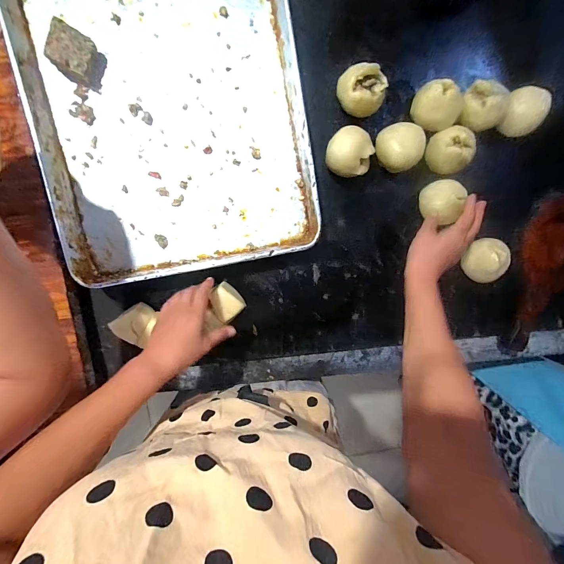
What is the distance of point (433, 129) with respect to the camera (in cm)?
50.6

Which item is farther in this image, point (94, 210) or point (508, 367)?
point (508, 367)

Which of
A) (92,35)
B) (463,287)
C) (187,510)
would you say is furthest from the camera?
(463,287)

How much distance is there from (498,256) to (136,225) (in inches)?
24.07

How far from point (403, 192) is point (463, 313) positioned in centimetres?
26.9

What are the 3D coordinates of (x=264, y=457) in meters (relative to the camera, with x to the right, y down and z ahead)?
(-0.015, 0.149, 0.258)

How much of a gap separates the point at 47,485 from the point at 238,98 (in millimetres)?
552

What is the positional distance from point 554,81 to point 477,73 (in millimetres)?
135

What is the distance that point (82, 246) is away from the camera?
494mm

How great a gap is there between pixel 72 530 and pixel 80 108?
0.551 metres

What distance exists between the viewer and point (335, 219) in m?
0.545

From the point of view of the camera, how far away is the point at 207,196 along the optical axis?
0.515 metres

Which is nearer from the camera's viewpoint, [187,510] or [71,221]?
[187,510]

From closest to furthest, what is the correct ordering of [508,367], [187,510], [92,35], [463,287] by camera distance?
[187,510] < [92,35] < [463,287] < [508,367]

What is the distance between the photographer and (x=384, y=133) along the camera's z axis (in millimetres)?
495

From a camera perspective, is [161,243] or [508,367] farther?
[508,367]

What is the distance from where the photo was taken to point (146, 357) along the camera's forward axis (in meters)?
0.378

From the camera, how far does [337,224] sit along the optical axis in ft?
1.791

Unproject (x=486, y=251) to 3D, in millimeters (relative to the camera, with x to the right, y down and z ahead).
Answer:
(351, -53, 521)

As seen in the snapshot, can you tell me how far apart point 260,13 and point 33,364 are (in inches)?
23.30

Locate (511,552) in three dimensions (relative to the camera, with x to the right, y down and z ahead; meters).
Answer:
(0.163, 0.192, 0.215)

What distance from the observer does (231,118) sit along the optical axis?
504 millimetres

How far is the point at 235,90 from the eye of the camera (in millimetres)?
499
